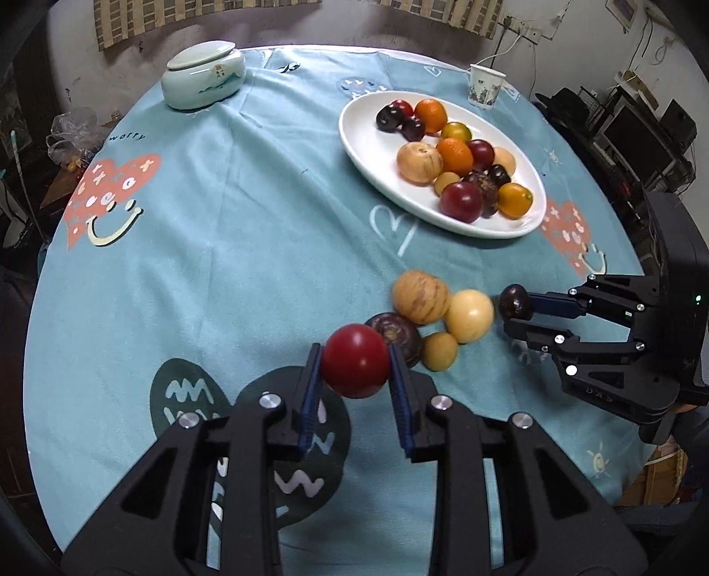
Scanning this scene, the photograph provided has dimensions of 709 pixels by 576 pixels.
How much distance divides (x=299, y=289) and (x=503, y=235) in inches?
6.87

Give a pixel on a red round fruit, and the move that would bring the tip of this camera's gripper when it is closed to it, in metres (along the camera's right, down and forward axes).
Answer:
(356, 370), offset (0.001, 0.000, -0.028)

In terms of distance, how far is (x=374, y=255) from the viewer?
214 millimetres

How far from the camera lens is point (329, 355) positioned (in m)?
0.106

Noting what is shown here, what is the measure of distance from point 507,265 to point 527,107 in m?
0.538

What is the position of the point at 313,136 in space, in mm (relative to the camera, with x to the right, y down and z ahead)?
(-47, -164, 276)

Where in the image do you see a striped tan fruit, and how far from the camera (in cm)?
[420,297], 17.2 cm

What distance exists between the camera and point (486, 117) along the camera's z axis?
381mm

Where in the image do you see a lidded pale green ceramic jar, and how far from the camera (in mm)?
(204, 75), 245 mm

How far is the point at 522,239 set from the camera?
25.0 centimetres

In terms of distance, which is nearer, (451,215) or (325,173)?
(451,215)

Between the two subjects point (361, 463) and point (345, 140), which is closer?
point (361, 463)

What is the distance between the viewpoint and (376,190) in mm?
244

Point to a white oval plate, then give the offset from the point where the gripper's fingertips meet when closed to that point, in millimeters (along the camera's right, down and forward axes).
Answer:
(368, 133), offset (17, -204, 149)

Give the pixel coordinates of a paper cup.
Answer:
(485,86)

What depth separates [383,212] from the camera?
23.3 cm

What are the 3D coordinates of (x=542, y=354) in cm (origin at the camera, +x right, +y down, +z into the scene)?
(17.3, 6.8, 20.1)

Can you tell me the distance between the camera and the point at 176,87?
24.3 centimetres

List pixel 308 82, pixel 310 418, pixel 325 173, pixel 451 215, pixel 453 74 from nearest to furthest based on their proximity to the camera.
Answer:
1. pixel 310 418
2. pixel 451 215
3. pixel 325 173
4. pixel 308 82
5. pixel 453 74

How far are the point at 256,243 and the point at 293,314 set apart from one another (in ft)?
0.219

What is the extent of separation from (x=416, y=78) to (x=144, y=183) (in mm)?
491

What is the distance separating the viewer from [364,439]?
0.503 ft
